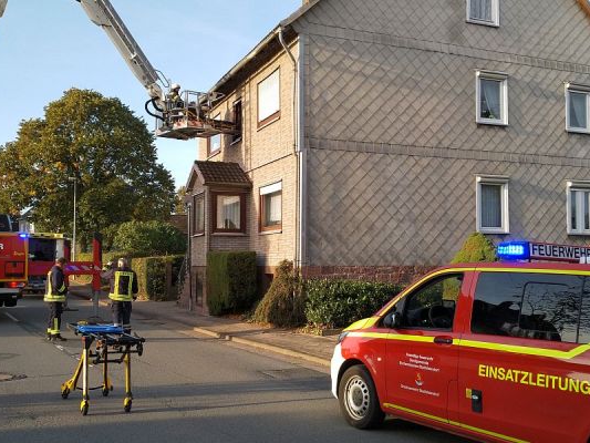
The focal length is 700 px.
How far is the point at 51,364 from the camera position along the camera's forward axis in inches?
435

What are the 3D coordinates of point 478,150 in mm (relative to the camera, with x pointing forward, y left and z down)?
(18501, -4890, -1900)

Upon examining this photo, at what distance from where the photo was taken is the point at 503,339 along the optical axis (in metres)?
5.78

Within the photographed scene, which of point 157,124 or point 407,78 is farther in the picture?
point 157,124

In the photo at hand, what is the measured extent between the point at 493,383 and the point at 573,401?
2.47ft

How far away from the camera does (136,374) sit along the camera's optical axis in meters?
10.2

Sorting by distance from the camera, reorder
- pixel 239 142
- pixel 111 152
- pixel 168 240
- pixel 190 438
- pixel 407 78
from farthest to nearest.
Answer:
pixel 111 152 > pixel 168 240 > pixel 239 142 > pixel 407 78 > pixel 190 438

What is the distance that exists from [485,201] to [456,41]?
14.2 feet

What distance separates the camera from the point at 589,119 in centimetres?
2006

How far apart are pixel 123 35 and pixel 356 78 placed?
311 inches

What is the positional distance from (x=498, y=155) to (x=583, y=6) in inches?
214

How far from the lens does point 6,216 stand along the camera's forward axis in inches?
834

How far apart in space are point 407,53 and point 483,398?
44.3 feet

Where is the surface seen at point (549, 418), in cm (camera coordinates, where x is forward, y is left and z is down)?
(527, -194, 150)

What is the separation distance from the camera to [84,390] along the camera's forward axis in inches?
299

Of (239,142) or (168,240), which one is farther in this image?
(168,240)

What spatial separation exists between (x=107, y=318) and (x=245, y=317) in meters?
4.41

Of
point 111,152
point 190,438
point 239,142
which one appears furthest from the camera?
point 111,152

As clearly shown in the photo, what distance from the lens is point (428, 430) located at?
7218 mm

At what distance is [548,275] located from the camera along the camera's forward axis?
18.6 ft

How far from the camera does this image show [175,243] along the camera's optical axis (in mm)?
35430

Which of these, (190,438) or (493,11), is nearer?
(190,438)

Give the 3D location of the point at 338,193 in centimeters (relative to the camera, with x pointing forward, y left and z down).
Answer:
(1702, -105, -68)
